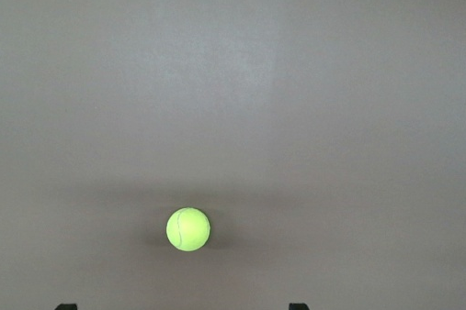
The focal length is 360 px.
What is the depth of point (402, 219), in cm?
57.3
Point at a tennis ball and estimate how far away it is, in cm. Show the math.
Pixel: (188, 229)
Edges: (165, 229), (210, 229)
Size in pixels = 210 - 165 = 45 px
Physical size ≈ 6.6 cm
Depth = focal length × physical size / size in pixels = 360 × 6.6 / 45 = 52.8 cm
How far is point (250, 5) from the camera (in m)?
0.512
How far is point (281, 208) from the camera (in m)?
0.572
